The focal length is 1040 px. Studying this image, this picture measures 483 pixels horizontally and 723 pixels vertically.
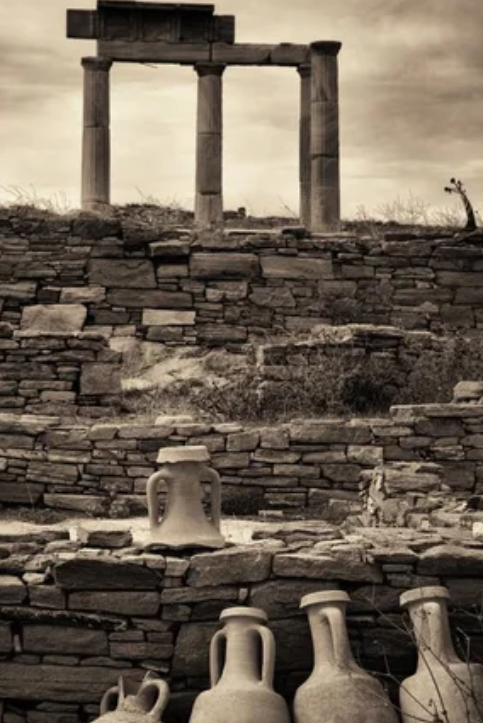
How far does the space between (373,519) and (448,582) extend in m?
3.33

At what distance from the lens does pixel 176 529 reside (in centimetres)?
601

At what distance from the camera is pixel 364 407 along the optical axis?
1095cm

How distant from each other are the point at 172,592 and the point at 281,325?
9.11 meters

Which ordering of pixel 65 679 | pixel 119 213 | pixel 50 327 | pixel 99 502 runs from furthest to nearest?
pixel 119 213, pixel 50 327, pixel 99 502, pixel 65 679

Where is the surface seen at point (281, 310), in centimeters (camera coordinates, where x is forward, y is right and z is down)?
(1372, 52, -67)

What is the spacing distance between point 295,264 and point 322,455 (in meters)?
5.10

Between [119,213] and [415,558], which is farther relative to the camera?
[119,213]

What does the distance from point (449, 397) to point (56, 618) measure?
725 centimetres

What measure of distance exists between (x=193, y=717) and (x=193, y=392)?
7078mm

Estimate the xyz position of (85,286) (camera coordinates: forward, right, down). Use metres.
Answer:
(13.71, -2.05, -0.98)

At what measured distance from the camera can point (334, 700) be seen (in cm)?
415

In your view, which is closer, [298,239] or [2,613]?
[2,613]

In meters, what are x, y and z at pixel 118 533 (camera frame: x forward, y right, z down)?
(4.92, -0.59, 0.82)

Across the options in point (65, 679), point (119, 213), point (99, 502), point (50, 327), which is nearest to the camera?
point (65, 679)

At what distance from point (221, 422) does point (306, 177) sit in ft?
27.9

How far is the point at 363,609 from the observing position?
4.75 meters

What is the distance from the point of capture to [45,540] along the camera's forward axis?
5298 mm

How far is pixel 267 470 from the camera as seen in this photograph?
924cm

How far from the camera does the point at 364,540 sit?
16.6 feet

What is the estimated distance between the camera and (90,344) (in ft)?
36.0

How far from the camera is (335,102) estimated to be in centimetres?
1617
